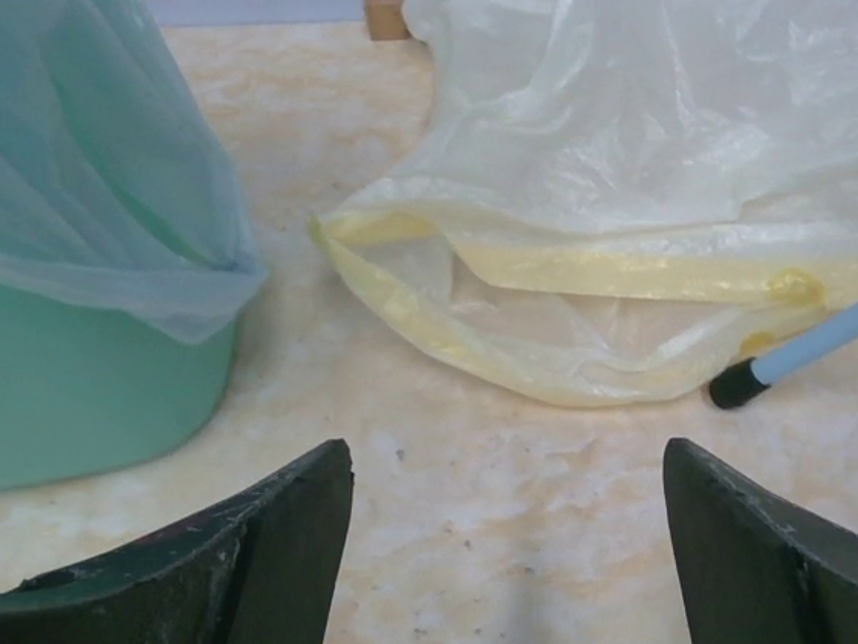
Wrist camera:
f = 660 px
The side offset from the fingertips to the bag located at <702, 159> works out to 0.100 meters right.
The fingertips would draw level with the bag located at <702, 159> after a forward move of 0.231 meters.
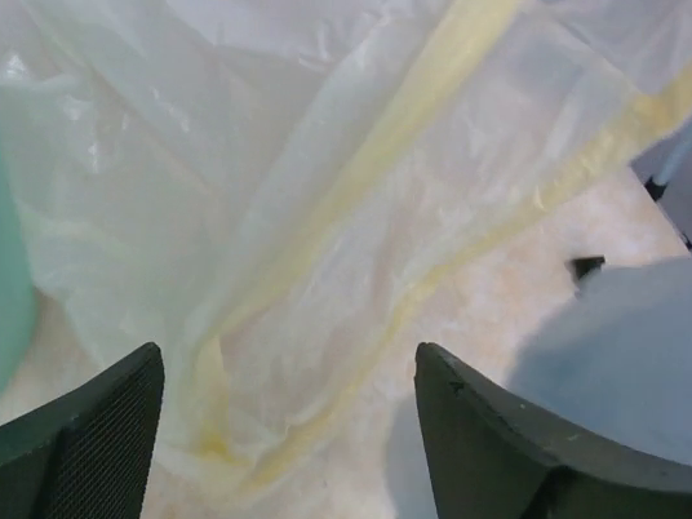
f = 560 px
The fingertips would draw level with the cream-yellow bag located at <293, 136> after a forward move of 0.271 meters.
